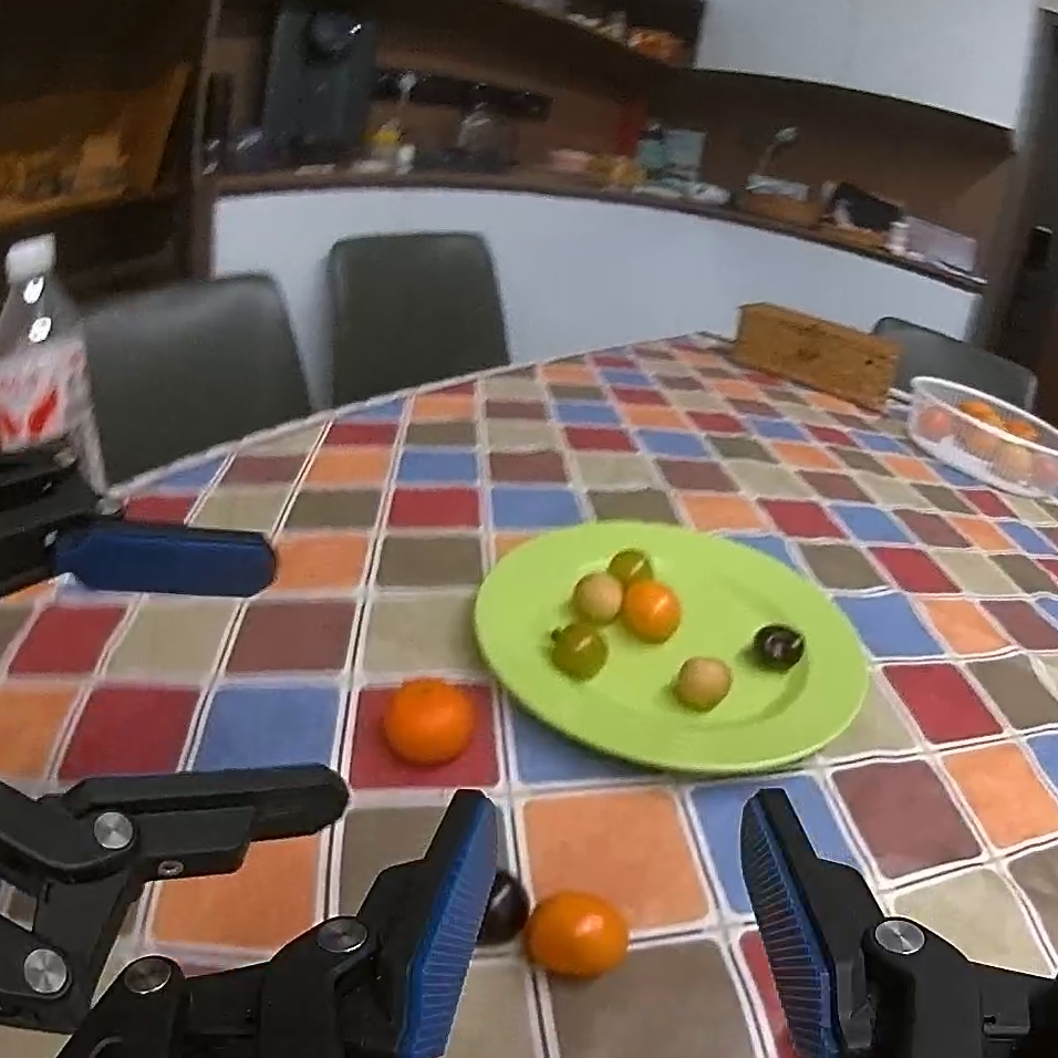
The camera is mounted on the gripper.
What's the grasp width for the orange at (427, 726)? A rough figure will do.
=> 4 cm
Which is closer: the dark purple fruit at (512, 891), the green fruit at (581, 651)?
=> The dark purple fruit
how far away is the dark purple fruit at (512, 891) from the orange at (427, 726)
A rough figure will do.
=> 8 cm
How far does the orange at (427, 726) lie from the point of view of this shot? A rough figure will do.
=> 28 cm
